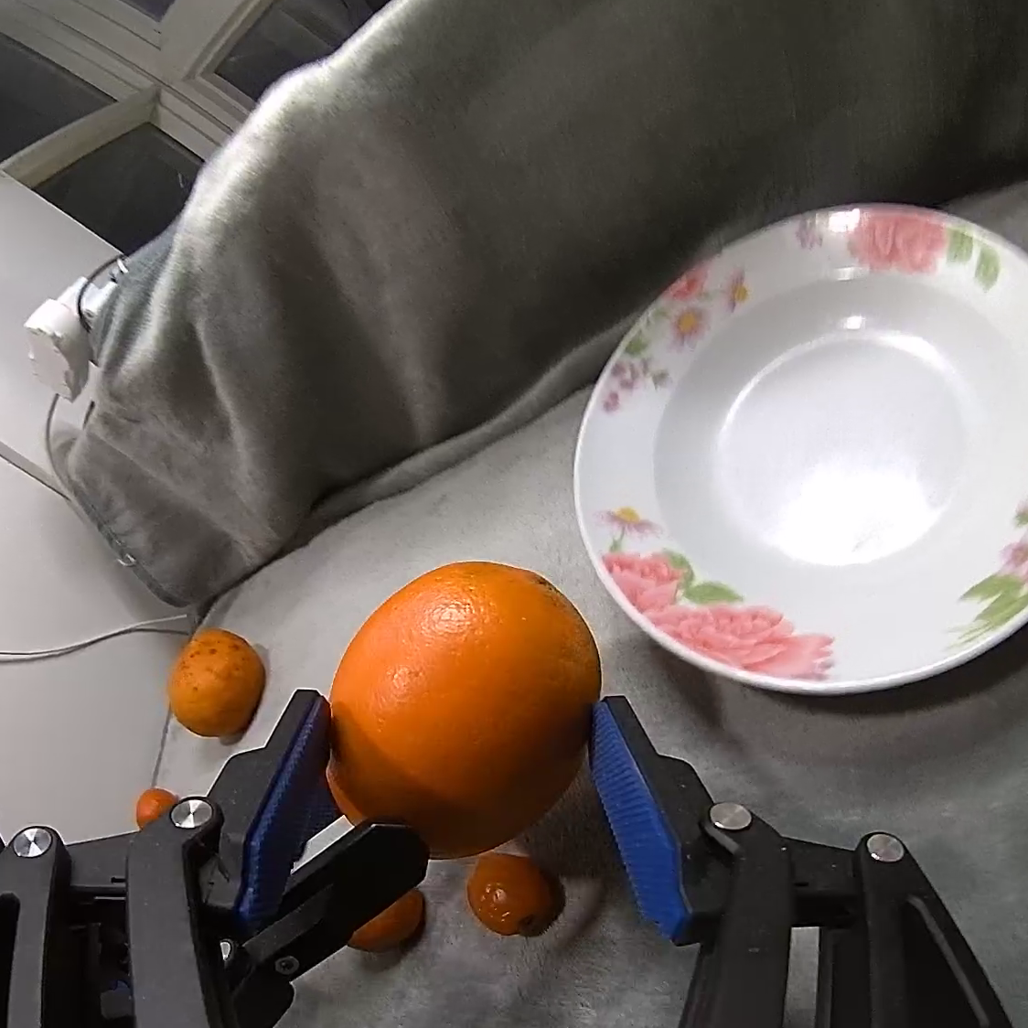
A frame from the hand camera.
| farther of the large orange at x=467, y=688 and the smooth orange at x=219, y=676 | the smooth orange |
| the large orange at x=467, y=688 grasp width | 2.2 inches |
